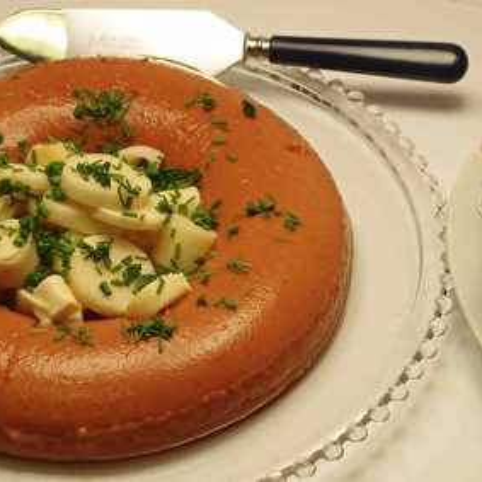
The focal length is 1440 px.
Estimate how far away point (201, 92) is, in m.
0.70
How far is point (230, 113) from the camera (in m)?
0.69
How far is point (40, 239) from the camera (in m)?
0.64
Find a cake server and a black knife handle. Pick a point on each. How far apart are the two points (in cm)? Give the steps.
Cake server: at (215, 43), depth ~ 75.3 cm
Black knife handle: at (373, 57), depth ~ 75.7 cm
Difference in the image plane ~ 8.4 cm
Depth difference = 75.7 - 75.3 = 0.4 cm
Straight-line distance = sqrt(difference in the image plane**2 + depth difference**2) = sqrt(8.4**2 + 0.4**2) = 8.4 cm
